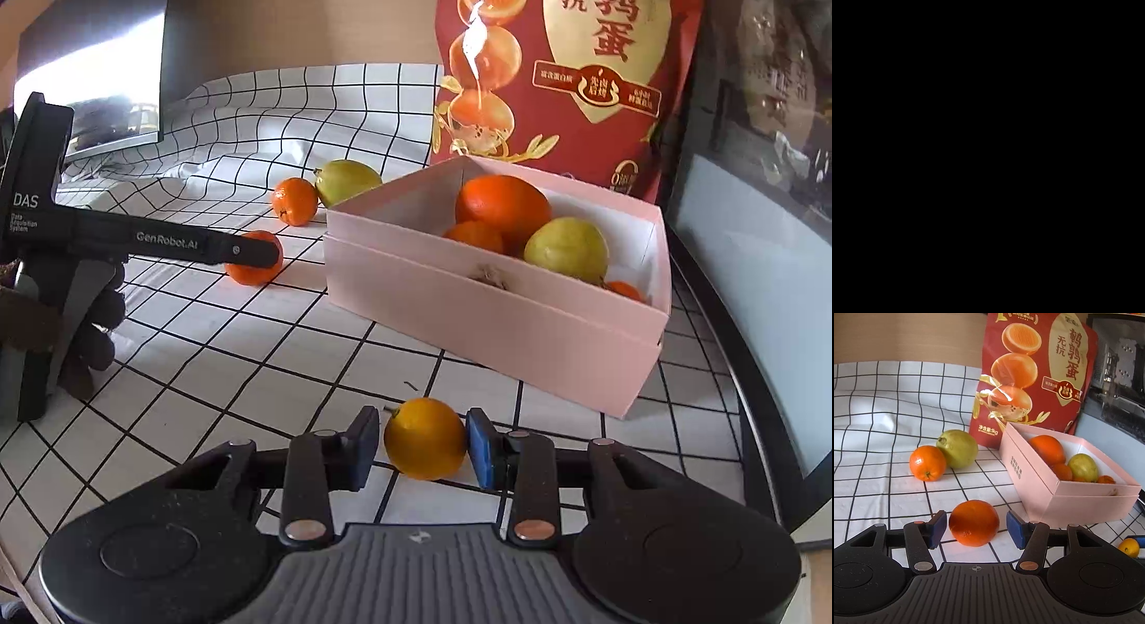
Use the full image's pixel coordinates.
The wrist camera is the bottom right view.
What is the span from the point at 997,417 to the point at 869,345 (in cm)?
31.2

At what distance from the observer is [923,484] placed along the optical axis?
0.23 meters

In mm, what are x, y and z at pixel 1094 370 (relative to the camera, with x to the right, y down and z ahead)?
(293, -267, 377)

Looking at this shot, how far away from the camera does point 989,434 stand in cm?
36.5

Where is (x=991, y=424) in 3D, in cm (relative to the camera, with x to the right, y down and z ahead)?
(0.5, -8.8, 35.5)

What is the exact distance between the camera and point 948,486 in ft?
0.78

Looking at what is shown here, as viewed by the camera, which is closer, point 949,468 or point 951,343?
point 949,468

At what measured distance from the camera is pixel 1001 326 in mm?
263

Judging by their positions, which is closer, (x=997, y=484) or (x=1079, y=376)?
(x=997, y=484)

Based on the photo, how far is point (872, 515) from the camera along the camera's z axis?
0.16 meters

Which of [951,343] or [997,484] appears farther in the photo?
[951,343]

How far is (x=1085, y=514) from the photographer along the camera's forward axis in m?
0.20

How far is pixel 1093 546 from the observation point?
0.235 ft

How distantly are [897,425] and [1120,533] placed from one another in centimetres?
41.0

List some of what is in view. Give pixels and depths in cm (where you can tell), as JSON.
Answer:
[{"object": "orange mandarin", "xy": [974, 523], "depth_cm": 12.9}, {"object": "loose mandarin", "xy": [927, 463], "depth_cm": 21.2}, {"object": "tall red snack bag", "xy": [1033, 373], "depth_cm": 30.3}, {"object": "cloth", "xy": [856, 408], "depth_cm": 24.0}, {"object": "dark framed panel", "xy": [1128, 385]}, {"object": "green guava", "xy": [957, 448], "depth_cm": 23.9}]

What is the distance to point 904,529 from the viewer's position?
0.09 meters

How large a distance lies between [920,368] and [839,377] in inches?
7.17

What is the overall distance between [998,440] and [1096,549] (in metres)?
0.32
